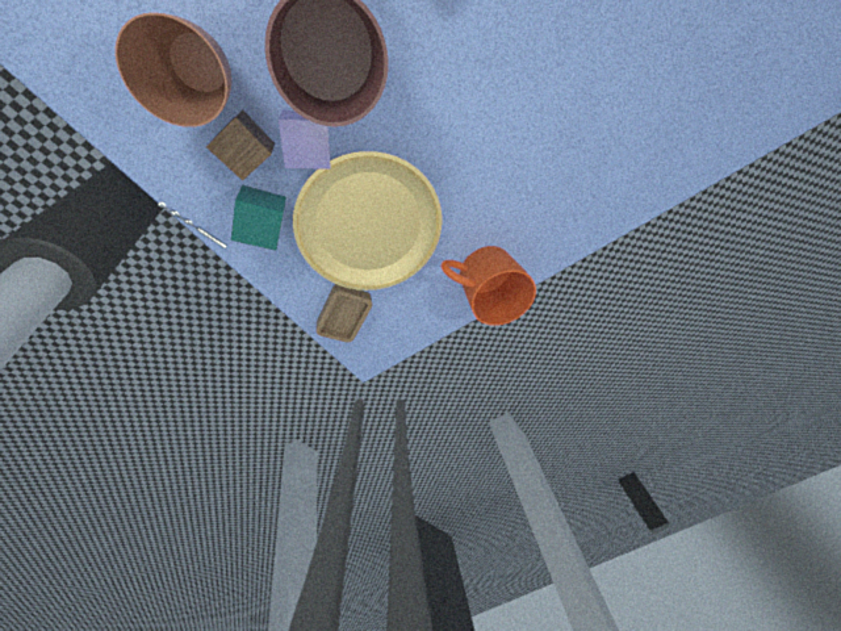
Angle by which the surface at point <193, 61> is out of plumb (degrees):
90
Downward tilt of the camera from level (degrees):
50
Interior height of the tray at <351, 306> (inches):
0.5
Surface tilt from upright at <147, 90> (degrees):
6
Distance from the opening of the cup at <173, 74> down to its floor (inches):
2.9
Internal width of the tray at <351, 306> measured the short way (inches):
1.7
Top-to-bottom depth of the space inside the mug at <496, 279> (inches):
2.7
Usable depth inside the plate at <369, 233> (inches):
0.4
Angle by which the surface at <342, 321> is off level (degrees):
0
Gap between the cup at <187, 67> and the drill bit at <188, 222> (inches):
4.5
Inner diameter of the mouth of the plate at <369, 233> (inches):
6.5
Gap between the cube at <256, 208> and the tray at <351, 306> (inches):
3.8
